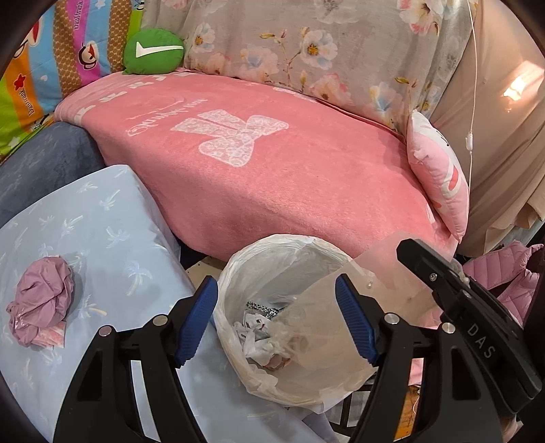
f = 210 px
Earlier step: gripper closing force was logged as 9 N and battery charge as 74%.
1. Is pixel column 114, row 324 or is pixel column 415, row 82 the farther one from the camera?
pixel column 415, row 82
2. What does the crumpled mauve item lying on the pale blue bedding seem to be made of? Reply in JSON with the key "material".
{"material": "thin plastic"}
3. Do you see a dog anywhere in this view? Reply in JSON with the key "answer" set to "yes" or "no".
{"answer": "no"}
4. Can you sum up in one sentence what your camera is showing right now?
My black gripper is in a bedroom beside two beds, one pink and one pale blue, with a round white bin containing some rubbish between them.
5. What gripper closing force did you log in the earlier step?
The gripper closing force I logged was 9 N.
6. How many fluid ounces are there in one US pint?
16 US fluid ounces
